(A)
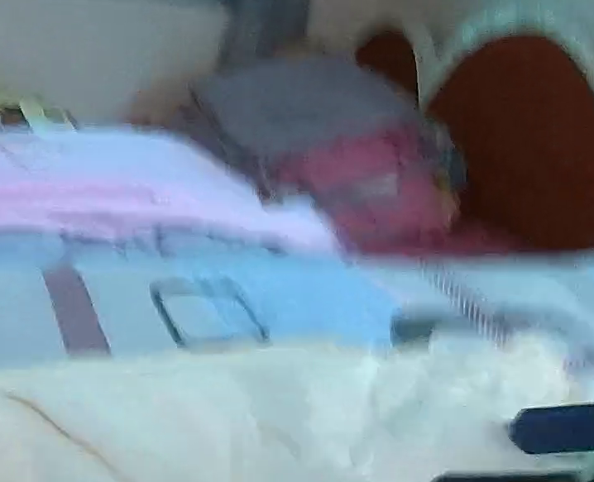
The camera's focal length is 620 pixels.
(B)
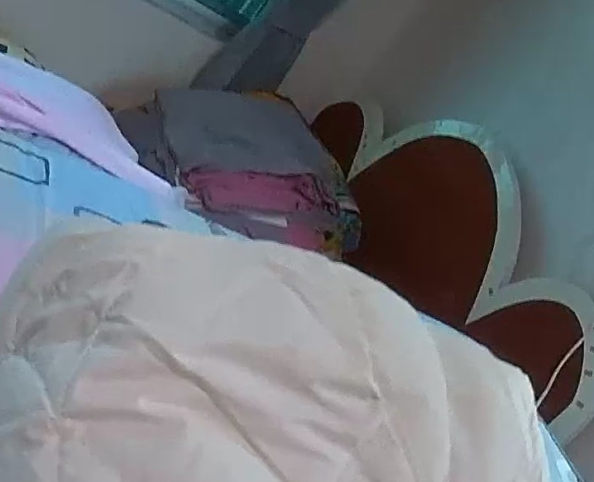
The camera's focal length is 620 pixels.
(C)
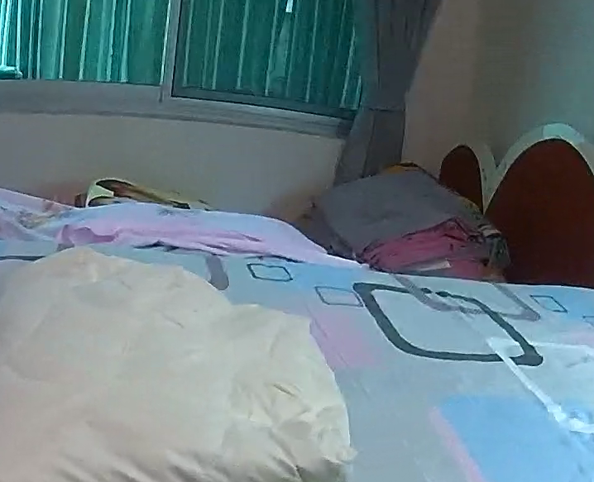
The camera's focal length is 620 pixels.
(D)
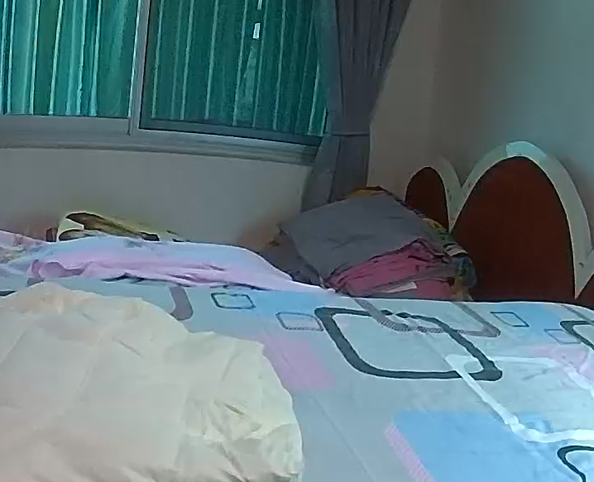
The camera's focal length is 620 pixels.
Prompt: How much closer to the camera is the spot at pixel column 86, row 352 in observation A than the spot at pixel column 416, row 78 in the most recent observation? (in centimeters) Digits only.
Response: 229

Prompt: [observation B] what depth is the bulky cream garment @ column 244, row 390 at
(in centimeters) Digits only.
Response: 17

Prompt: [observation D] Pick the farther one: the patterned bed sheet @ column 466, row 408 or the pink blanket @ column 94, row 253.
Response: pink blanket

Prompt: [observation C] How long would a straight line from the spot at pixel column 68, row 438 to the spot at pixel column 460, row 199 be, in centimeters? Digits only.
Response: 190

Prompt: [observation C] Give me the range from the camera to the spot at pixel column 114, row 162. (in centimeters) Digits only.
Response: 222

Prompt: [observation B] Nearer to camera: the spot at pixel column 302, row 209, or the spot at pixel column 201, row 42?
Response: spot at pixel column 302, row 209

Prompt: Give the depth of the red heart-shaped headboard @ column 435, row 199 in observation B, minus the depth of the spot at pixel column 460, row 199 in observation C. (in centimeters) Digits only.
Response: -35

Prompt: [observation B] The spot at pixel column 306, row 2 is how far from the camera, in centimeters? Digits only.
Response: 200

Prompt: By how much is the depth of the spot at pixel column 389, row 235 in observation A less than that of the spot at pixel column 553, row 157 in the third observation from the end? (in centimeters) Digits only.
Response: 23

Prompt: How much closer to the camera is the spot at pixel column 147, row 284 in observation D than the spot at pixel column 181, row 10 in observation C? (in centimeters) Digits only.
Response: 123

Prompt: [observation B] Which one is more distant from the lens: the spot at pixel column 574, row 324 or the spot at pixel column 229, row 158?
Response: spot at pixel column 229, row 158

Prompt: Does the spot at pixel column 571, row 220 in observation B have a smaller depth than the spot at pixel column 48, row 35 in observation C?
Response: Yes.

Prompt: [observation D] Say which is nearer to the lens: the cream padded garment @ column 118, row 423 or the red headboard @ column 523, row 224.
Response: cream padded garment

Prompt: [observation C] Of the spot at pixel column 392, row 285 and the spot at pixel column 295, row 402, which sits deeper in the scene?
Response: spot at pixel column 392, row 285

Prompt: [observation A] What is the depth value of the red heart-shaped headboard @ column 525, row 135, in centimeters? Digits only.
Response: 150

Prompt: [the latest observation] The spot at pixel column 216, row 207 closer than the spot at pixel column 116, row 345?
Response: No.

